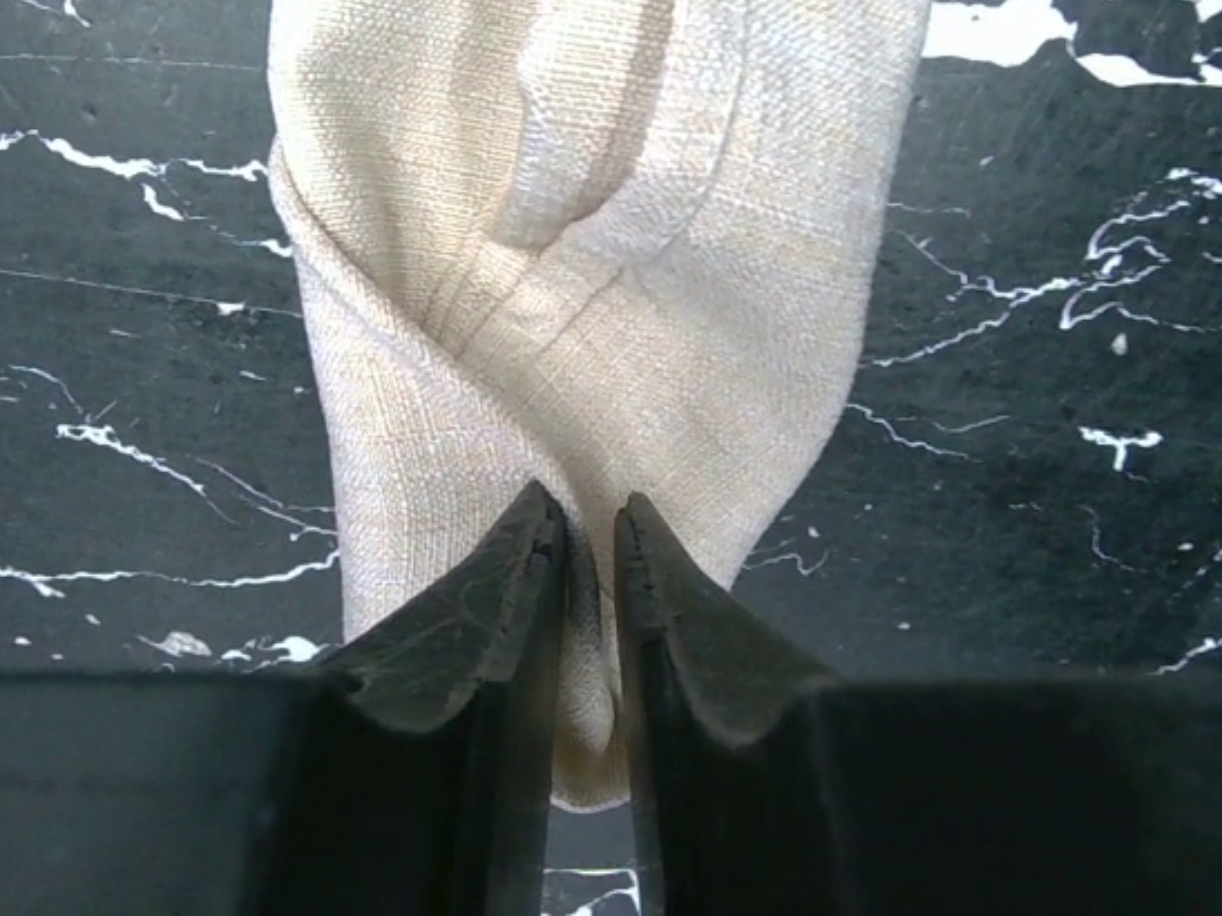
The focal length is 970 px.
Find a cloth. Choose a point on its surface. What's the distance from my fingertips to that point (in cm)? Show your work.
Where the fingertips would meet: pixel (585, 504), depth ≈ 14.9 cm
Cloth: pixel (595, 27), depth ≈ 13.3 cm
Forward = object depth - fingertip depth = 13.3 - 14.9 = -1.6 cm
Right of the fingertips ≈ 0.2 cm
Down from the fingertips ≈ -6.7 cm
Distance = sqrt(forward^2 + right^2 + down^2) = sqrt((-1.6)^2 + 0.2^2 + (-6.7)^2) = 6.9 cm
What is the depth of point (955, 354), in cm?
17.6
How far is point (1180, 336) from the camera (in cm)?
17.7
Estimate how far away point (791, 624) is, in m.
0.193
